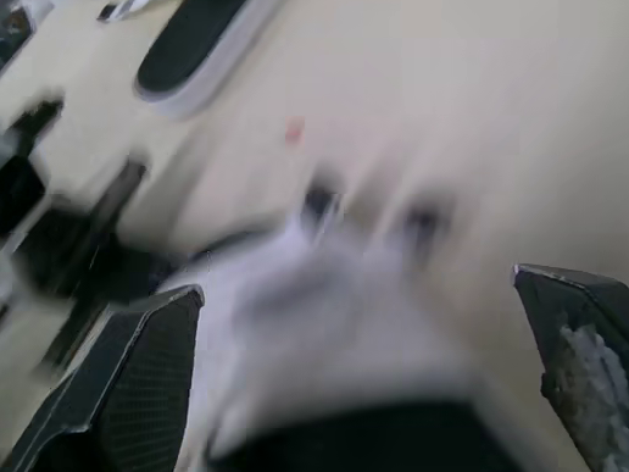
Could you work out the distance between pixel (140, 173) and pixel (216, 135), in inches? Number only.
3.0

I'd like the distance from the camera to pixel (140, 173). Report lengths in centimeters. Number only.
26.3

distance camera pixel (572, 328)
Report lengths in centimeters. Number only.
7.7

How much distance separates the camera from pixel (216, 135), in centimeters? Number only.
32.5

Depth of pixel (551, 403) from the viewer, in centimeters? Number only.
8.6

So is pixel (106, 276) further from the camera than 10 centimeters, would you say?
yes

